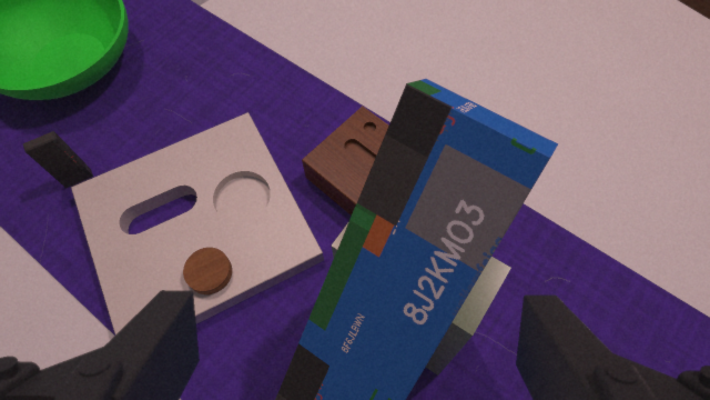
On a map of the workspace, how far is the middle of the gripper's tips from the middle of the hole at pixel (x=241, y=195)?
~16.3 centimetres
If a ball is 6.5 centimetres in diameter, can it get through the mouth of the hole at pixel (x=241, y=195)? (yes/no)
no
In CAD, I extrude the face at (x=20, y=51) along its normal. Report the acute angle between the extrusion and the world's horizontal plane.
~56 deg
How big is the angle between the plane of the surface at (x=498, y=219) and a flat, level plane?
~51 deg
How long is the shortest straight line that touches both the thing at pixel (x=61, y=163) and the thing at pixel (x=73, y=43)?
~5.4 centimetres
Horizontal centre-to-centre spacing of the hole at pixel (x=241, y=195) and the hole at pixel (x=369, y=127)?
~10.4 centimetres
